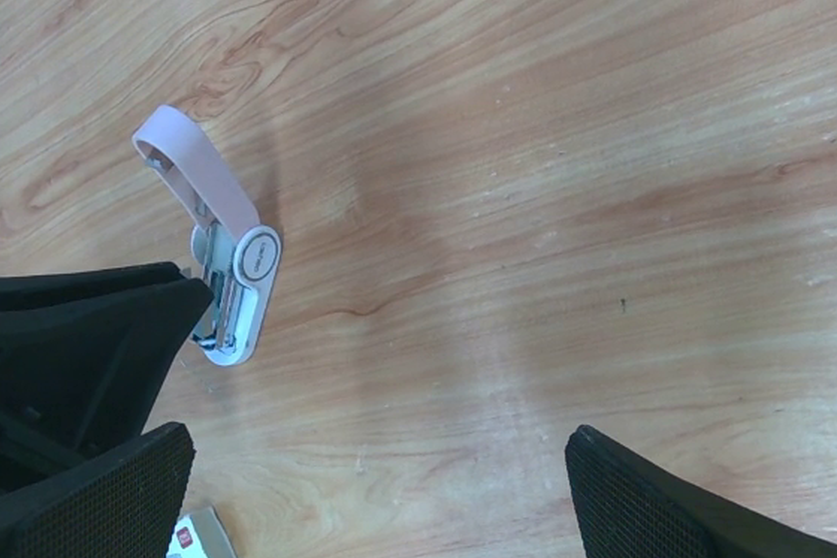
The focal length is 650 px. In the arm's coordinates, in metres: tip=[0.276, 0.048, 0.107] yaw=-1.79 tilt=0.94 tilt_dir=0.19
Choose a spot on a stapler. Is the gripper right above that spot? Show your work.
Stapler: pixel (224, 244)
Where the gripper would land: (511, 399)
Offset right in the picture ≈ -0.113 m
Offset up in the picture ≈ 0.059 m
Picture right, in the arm's axes = (cos(yaw), sin(yaw)) = (cos(-1.79), sin(-1.79)) = (-0.217, -0.976)
Picture up, in the arm's axes = (-sin(yaw), cos(yaw)) = (0.976, -0.217)
Move = offset right × picture right + offset up × picture up = -0.113 × (-0.217, -0.976) + 0.059 × (0.976, -0.217) = (0.082, 0.097) m
Goal = tip + move = (0.276, 0.048) + (0.082, 0.097) = (0.358, 0.145) m
Distance to move = √(0.082² + 0.097²) = 0.127 m
Lined up (within 0.02 m)? 0.127 ≥ 0.02, so no
